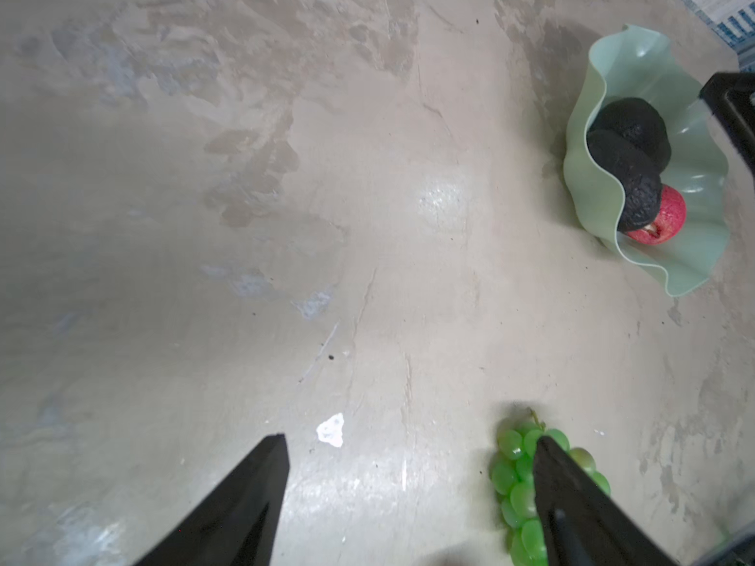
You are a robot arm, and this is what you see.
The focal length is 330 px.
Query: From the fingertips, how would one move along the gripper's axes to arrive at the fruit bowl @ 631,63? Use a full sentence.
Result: To bring the fingertips to the fruit bowl @ 631,63, the gripper must move 21.1 cm to the right, 11.2 cm up and 28.7 cm forward.
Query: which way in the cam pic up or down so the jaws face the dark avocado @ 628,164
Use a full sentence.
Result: Going by the hand-eye camera, the hand must shift toward the dark avocado @ 628,164 up.
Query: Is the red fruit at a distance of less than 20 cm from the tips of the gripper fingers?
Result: Nope.
